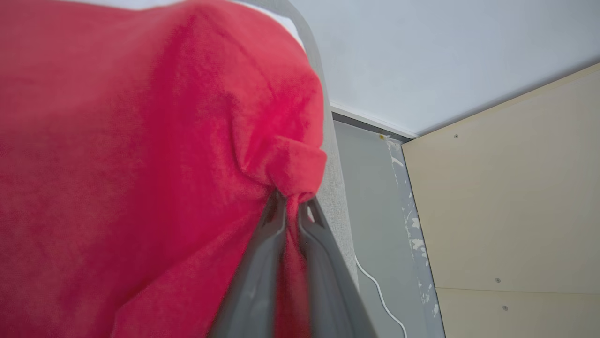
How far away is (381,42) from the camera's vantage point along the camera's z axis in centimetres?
47.9

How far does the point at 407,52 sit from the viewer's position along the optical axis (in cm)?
51.0

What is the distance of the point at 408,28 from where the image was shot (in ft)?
1.478

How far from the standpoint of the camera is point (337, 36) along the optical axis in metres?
0.452

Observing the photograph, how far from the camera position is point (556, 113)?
1.812ft

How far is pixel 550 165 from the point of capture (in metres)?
0.532

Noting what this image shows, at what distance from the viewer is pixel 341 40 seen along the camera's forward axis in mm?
463

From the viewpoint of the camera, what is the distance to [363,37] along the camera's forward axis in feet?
1.528

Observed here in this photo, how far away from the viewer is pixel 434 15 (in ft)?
1.410
